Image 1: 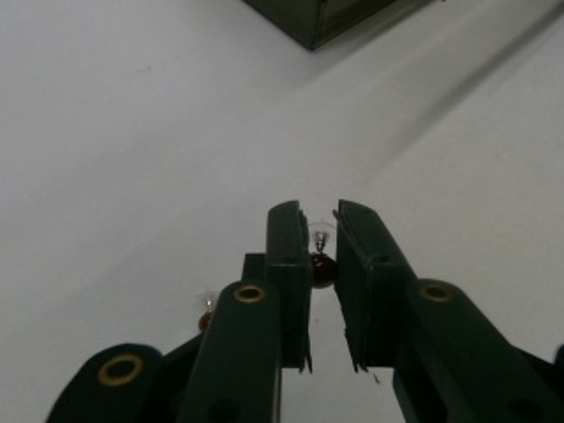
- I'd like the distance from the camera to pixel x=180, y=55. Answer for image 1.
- 22.4 centimeters
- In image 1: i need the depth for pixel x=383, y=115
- 21.6 centimeters
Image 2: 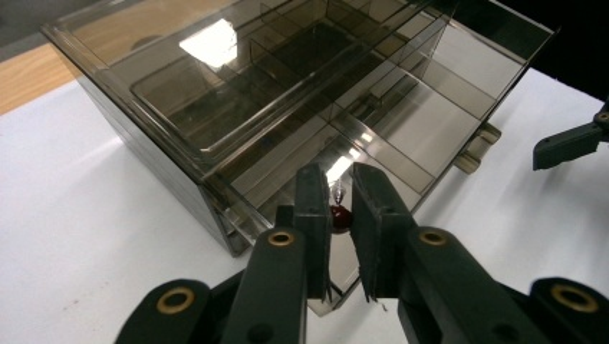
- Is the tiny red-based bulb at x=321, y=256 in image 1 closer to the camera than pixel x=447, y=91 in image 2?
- yes
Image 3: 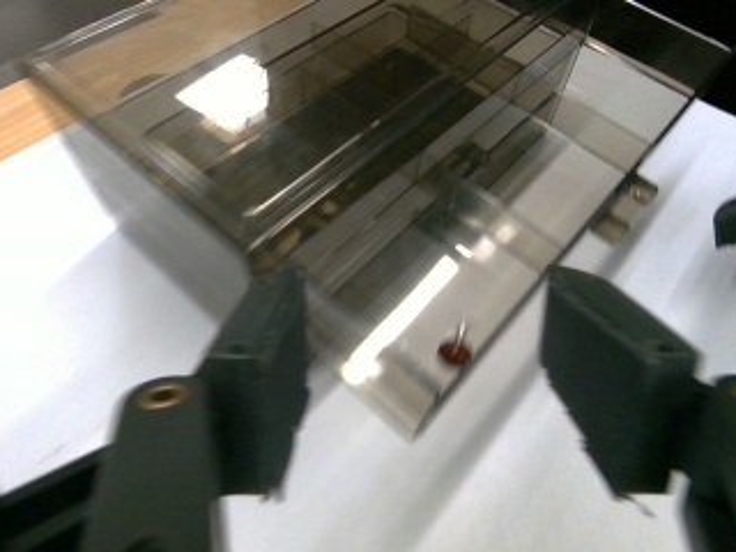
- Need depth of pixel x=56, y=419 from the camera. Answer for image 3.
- 21.3 centimeters
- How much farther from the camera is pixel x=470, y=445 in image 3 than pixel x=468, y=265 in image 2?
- 15.3 centimeters
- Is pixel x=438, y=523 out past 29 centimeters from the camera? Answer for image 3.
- no
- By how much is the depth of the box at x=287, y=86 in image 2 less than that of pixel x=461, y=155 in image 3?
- 8.1 centimeters
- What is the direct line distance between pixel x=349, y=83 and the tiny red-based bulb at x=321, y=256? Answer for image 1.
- 16.2 centimeters
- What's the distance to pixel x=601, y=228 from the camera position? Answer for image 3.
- 18.0 centimeters
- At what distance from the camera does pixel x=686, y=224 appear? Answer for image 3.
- 29.2 centimeters
